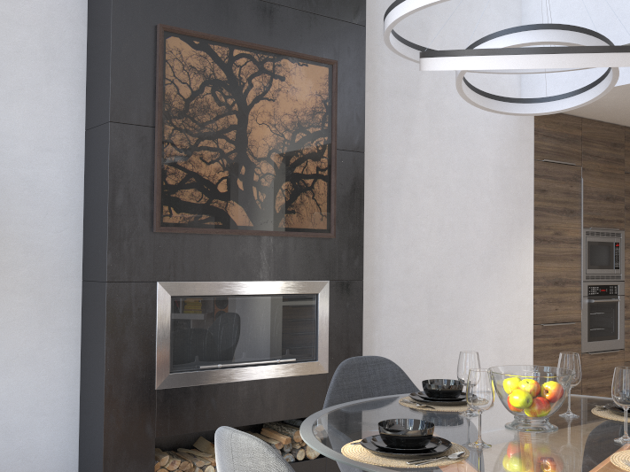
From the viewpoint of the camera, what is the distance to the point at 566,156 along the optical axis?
611 cm

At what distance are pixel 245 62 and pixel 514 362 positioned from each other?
10.0 feet

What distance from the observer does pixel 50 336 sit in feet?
12.5

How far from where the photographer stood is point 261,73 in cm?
411

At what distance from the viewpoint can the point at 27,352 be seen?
12.3 ft

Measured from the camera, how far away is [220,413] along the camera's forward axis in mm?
3948

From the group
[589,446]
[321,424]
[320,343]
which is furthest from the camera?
[320,343]

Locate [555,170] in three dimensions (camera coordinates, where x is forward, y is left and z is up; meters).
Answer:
(6.02, -1.87, 0.51)

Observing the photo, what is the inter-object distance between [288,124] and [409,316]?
164cm

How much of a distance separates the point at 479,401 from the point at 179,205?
2.06 m

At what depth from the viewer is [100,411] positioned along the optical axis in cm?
364

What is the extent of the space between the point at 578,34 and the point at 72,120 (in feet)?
8.25

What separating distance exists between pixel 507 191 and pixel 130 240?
3.04 m

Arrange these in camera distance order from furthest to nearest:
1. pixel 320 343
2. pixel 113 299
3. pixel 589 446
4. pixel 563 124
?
pixel 563 124 → pixel 320 343 → pixel 113 299 → pixel 589 446

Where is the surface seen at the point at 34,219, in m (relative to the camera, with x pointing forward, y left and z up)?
(3.77, 1.32, 0.08)

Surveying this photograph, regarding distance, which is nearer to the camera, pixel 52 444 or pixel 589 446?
pixel 589 446

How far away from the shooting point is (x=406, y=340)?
5096 millimetres

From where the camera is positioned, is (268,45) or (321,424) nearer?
(321,424)

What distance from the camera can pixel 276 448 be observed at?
13.6ft

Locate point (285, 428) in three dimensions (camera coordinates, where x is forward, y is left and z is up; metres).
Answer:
(4.29, 0.16, -1.05)

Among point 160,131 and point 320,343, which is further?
point 320,343

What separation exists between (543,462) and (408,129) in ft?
11.0

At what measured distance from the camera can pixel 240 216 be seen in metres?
4.02
